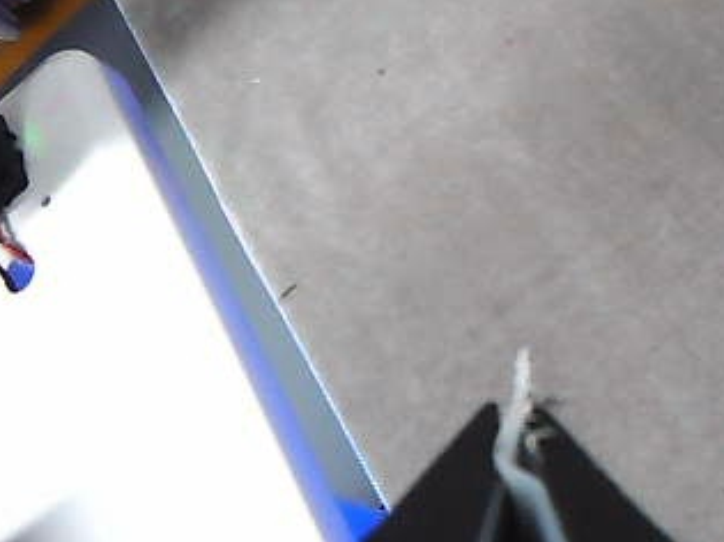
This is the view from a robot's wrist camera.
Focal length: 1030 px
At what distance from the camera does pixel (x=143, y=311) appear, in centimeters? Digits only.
49.1

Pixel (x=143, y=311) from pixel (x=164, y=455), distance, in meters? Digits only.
0.069

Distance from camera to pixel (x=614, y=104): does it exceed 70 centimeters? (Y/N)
N

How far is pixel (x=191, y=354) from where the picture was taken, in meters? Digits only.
0.470

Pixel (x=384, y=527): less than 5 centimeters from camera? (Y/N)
N

